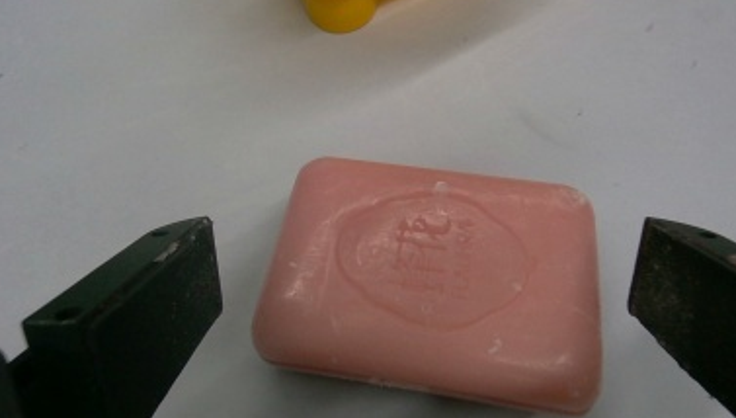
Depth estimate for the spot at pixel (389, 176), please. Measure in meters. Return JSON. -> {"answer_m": 0.109}
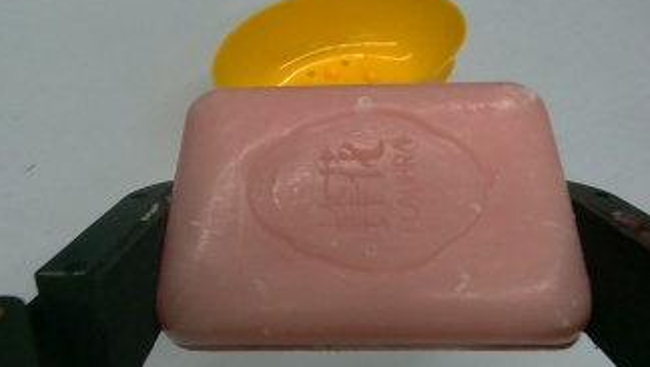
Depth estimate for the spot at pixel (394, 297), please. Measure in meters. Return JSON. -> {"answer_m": 0.069}
